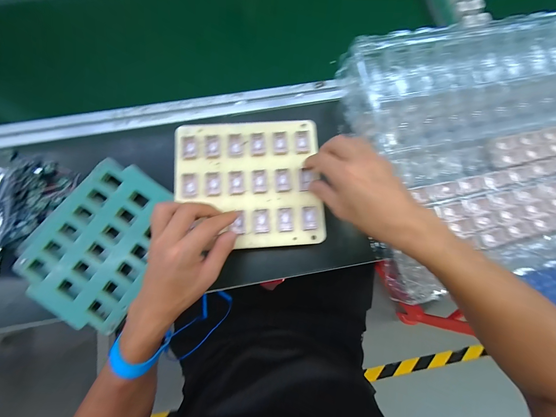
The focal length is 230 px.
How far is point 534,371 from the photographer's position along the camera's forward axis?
206 millimetres

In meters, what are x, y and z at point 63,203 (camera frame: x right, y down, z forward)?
(-0.346, -0.007, 0.376)

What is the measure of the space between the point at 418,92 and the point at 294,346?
0.453m

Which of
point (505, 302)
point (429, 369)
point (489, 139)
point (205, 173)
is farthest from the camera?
point (429, 369)

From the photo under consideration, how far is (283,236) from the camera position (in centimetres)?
31.2

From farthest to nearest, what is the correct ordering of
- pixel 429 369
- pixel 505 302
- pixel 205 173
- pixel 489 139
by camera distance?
pixel 429 369 > pixel 489 139 > pixel 205 173 > pixel 505 302

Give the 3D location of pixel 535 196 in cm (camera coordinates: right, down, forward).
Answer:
(36.9, -1.8, 33.6)

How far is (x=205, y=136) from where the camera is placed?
1.081 ft

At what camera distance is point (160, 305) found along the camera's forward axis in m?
0.240

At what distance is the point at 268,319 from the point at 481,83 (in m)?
0.543

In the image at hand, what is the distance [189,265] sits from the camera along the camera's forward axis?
236 millimetres

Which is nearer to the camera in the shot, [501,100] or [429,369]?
[501,100]

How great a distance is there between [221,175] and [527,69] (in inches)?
20.71

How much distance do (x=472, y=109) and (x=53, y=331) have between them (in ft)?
5.446

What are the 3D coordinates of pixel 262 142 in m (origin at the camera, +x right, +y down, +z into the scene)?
(-0.023, -0.094, 0.334)

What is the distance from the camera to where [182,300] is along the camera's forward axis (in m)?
0.244

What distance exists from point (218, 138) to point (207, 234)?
153 millimetres

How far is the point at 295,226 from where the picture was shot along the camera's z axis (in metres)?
0.314

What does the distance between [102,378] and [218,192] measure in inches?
9.78

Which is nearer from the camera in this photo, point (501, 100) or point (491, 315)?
point (491, 315)

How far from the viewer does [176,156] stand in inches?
12.83

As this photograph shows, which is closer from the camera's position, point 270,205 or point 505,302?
point 505,302

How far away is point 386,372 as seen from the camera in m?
1.013
